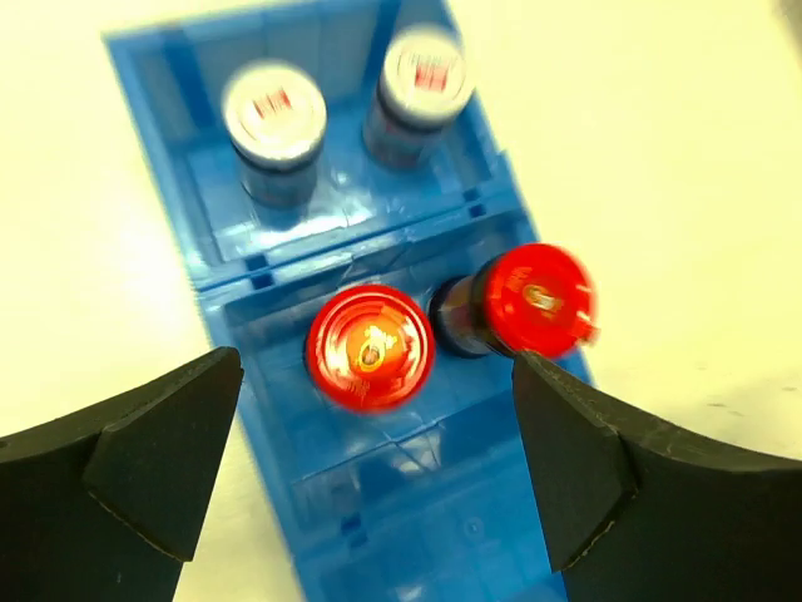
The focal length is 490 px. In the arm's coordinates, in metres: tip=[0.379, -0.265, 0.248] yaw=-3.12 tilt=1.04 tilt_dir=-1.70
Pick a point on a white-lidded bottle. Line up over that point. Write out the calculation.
White-lidded bottle: pixel (273, 105)
Where the gripper would land: (334, 367)
Offset right in the image ≈ -0.036 m
Offset up in the image ≈ 0.156 m
Image right, in the arm's axes = (cos(yaw), sin(yaw)) = (cos(-3.12), sin(-3.12)) = (-1.000, -0.022)
Image up, in the arm's axes = (-sin(yaw), cos(yaw)) = (0.022, -1.000)
Move = offset right × image right + offset up × image up = -0.036 × (-1.000, -0.022) + 0.156 × (0.022, -1.000) = (0.039, -0.155) m
Goal = tip + move = (0.379, -0.265) + (0.039, -0.155) = (0.418, -0.420) m
Distance to move = √(0.039² + (-0.155)²) = 0.160 m
Lined up before the move (within 0.02 m)? 0.160 ≥ 0.02, so no
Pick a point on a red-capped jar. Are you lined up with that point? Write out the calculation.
Red-capped jar: pixel (371, 339)
Where the gripper would land: (334, 367)
Offset right in the image ≈ 0.018 m
Offset up in the image ≈ 0.014 m
Image right, in the arm's axes = (cos(yaw), sin(yaw)) = (cos(-3.12), sin(-3.12)) = (-1.000, -0.022)
Image up, in the arm's axes = (-sin(yaw), cos(yaw)) = (0.022, -1.000)
Move = offset right × image right + offset up × image up = 0.018 × (-1.000, -0.022) + 0.014 × (0.022, -1.000) = (-0.018, -0.014) m
Goal = tip + move = (0.379, -0.265) + (-0.018, -0.014) = (0.361, -0.279) m
Distance to move = √((-0.018)² + (-0.014)²) = 0.023 m
Lined up (within 0.02 m)? 0.023 ≥ 0.02, so no
